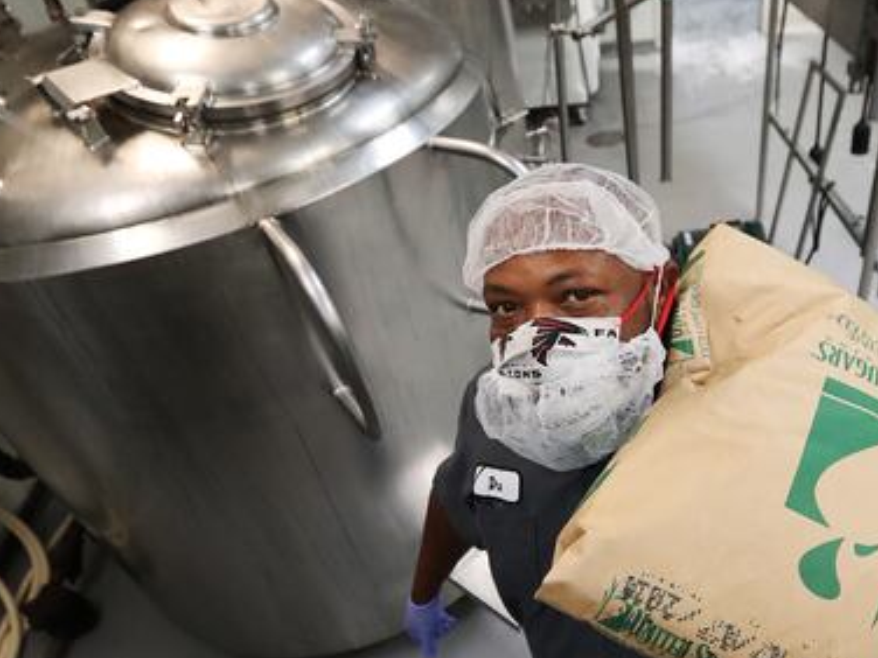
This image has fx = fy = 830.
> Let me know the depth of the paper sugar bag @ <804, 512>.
It's 71.5 cm away.
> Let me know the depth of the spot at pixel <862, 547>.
It's 70.7 cm away.
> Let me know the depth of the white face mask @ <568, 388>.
It's 81.6 cm away.
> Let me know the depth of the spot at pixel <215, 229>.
It's 112.9 cm away.
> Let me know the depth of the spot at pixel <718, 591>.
It's 71.5 cm away.
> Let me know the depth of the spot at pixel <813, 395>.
It's 74.7 cm away.
